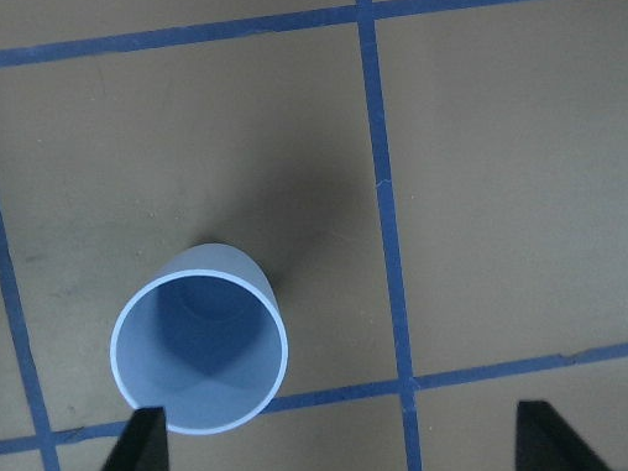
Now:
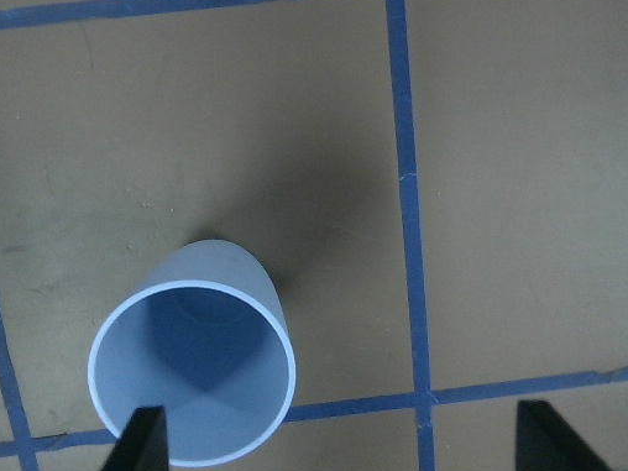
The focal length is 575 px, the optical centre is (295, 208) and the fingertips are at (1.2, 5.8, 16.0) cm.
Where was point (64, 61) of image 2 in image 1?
[80, 90]
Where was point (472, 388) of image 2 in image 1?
[450, 374]
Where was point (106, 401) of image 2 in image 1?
[126, 380]
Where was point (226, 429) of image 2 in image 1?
[228, 404]
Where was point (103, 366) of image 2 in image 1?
[121, 351]
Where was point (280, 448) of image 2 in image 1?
[277, 432]
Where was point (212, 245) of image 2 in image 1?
[212, 246]
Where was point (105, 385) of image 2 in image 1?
[124, 367]
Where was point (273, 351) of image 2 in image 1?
[268, 339]
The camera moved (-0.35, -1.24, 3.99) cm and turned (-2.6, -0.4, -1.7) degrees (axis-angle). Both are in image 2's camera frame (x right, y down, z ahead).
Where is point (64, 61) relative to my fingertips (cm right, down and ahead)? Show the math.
In image 1: (80, 90)
Lens distortion: small
With the camera's turn undone = (80, 90) rotated by (2.6, 0.4, 1.7) degrees = (86, 57)
Disparity in x = 86 - 64 = 22 px
Pixels from centre = 86 - 295 = -209 px
Depth = (focal length × move right - pixels from centre × move ahead) / disparity = (575 × (-0.35) - (-209) × 3.99) / 22 = (-201.25 - (-833.91)) / 22 = 632.66 / 22 = 28.8 cm
Right of the camera = (x - centre x) × depth / focal length = (64 - 295) × 28.8 / 575 = -11.6 cm
Down from the camera = (y - centre y) × depth / focal length = (61 - 208) × 28.8 / 575 = -7.4 cm
From the fingertips = (right, down, depth) - fingertips = (-11.6, -7.4, 28.8) - (1.2, 5.8, 16.0) = (-12.8, -13.2, 12.8) cm
Between the fingers? no
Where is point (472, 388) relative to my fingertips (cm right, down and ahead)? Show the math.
In image 1: (450, 374)
Lens distortion: small
With the camera's turn undone = (450, 374) rotated by (2.6, 0.4, 1.7) degrees = (448, 351)
Disparity in y = 351 - 388 = -37 px
Pixels from centre = 351 - 208 = 143 px
Depth = (focal length × move down - pixels from centre × move ahead) / disparity = (575 × (-1.24) - 143 × 3.99) / (-37) = (-713 - 570.57) / (-37) = -1283.57 / (-37) = 34.7 cm
Right of the camera = (x - centre x) × depth / focal length = (472 - 295) × 34.7 / 575 = 10.7 cm
Down from the camera = (y - centre y) × depth / focal length = (388 - 208) × 34.7 / 575 = 10.9 cm
From the fingertips = (right, down, depth) - fingertips = (10.7, 10.9, 34.7) - (1.2, 5.8, 16.0) = (9.5, 5.1, 18.7) cm
Between the fingers? no
